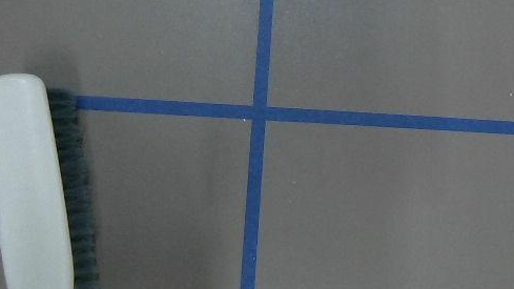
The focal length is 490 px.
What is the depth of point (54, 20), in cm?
34.6
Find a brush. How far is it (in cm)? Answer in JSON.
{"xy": [31, 122], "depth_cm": 29.2}
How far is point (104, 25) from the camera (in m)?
0.35
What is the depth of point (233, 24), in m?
0.35
